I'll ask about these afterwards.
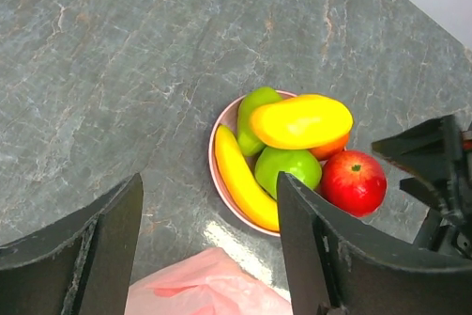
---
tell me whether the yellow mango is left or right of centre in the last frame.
Right.
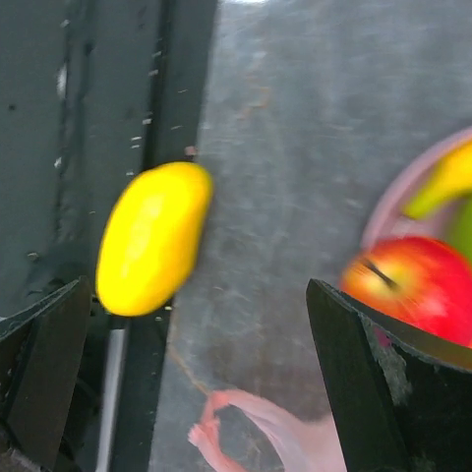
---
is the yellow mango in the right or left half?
Left.
